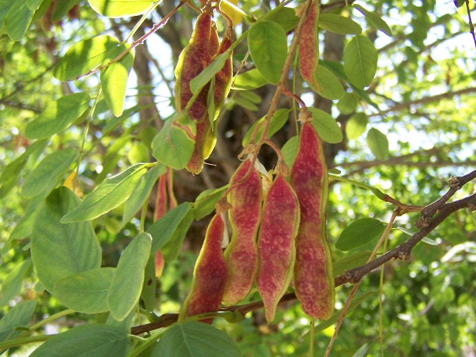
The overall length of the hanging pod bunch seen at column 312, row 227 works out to 81 mm.
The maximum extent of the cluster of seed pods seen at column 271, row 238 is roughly 84 mm.
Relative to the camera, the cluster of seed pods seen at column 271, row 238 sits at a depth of 324 mm.
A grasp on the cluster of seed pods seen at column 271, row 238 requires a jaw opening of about 51 mm.
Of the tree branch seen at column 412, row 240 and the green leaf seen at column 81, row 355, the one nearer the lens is the green leaf.
